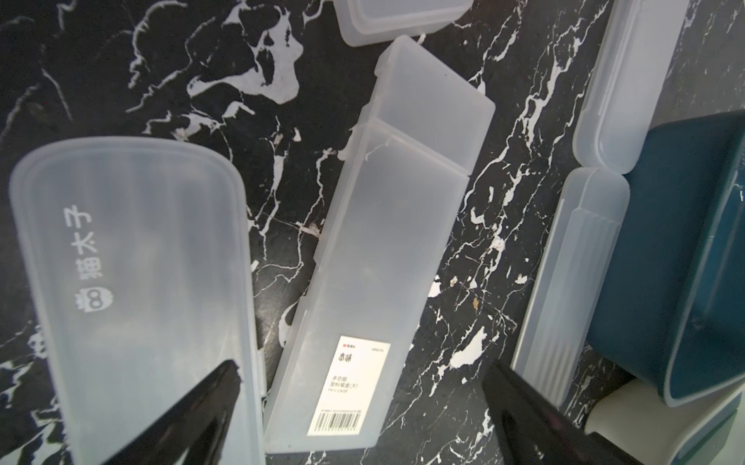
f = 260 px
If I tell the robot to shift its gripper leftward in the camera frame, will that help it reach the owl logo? Yes
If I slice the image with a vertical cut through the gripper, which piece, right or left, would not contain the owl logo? Right
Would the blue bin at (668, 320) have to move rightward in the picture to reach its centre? No
